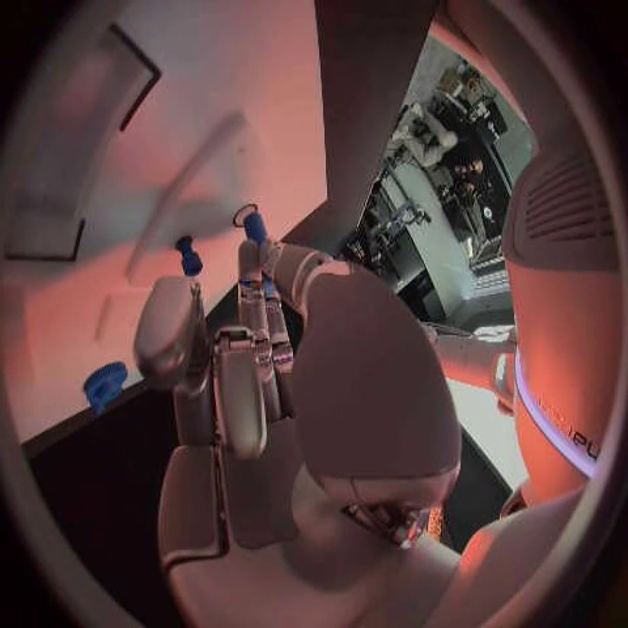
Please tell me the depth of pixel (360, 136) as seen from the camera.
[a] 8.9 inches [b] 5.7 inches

[b] 5.7 inches

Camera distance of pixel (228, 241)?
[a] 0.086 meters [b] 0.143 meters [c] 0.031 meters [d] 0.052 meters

[b] 0.143 meters

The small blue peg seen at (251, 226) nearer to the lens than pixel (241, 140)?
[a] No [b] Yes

[a] No

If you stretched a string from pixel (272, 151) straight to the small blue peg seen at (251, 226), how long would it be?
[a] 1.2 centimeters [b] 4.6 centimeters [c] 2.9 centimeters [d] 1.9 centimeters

[b] 4.6 centimeters

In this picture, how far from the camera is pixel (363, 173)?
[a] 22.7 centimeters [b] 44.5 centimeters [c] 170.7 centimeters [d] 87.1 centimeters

[a] 22.7 centimeters

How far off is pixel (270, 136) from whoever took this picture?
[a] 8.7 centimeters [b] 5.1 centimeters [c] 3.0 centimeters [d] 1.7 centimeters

[a] 8.7 centimeters

